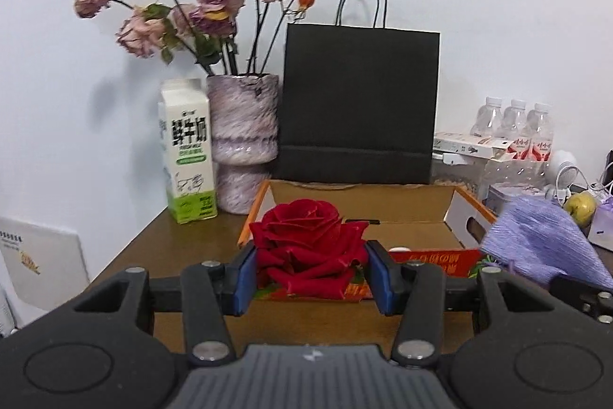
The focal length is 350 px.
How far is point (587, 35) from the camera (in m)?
0.603
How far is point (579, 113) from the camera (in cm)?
65.0
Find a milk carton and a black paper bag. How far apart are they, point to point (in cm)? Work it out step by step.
Milk carton: at (185, 150), depth ~ 53.4 cm
Black paper bag: at (358, 108), depth ~ 55.9 cm
Gap in the image plane ~ 28.3 cm
Depth gap = 55.9 - 53.4 = 2.5 cm
Distance = sqrt(gap in the image plane**2 + depth gap**2) = sqrt(28.3**2 + 2.5**2) = 28.4 cm
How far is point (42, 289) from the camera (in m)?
0.819
